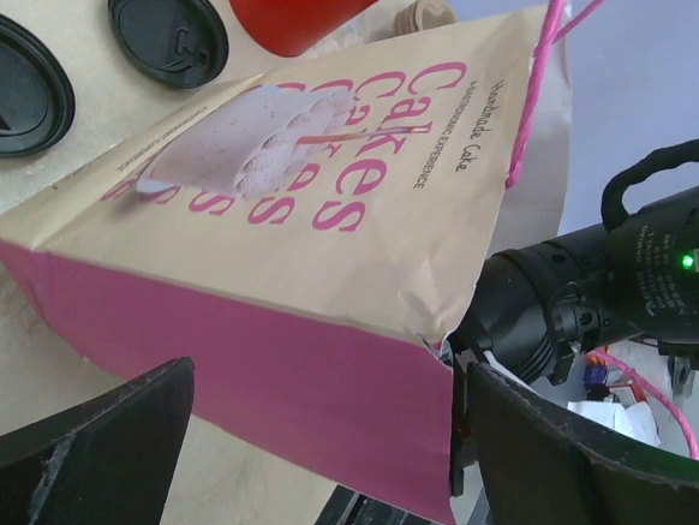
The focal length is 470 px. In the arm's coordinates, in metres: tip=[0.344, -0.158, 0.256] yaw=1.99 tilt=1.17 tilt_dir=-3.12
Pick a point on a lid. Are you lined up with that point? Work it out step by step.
Lid: at (18, 107)
Spot straight below the gripper: (100, 371)
Error right in the picture ~ -0.067 m
Error up in the picture ~ 0.168 m
Picture right, in the arm's axes = (cos(yaw), sin(yaw)) = (cos(1.99), sin(1.99)) = (-0.407, 0.913)
Picture up, in the arm's axes = (-sin(yaw), cos(yaw)) = (-0.913, -0.407)
Move = error right * picture right + error up * picture up = -0.067 * (-0.407, 0.913) + 0.168 * (-0.913, -0.407) = (-0.126, -0.130) m
Goal = tip + move = (0.344, -0.158) + (-0.126, -0.130) = (0.218, -0.288) m
Length of the move = sqrt((-0.126)**2 + (-0.130)**2) = 0.181 m
Lined up (within 0.02 m)? 0.181 >= 0.02, so no
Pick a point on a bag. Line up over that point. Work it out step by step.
Bag: at (288, 237)
Spot straight below the gripper: (100, 371)
Error right in the picture ~ -0.003 m
Error up in the picture ~ 0.046 m
Picture right, in the arm's axes = (cos(yaw), sin(yaw)) = (cos(1.99), sin(1.99)) = (-0.407, 0.913)
Picture up, in the arm's axes = (-sin(yaw), cos(yaw)) = (-0.913, -0.407)
Move = error right * picture right + error up * picture up = -0.003 * (-0.407, 0.913) + 0.046 * (-0.913, -0.407) = (-0.041, -0.021) m
Goal = tip + move = (0.344, -0.158) + (-0.041, -0.021) = (0.303, -0.179) m
Length of the move = sqrt((-0.041)**2 + (-0.021)**2) = 0.046 m
Lined up before the move (within 0.02 m)? 0.046 >= 0.02, so no
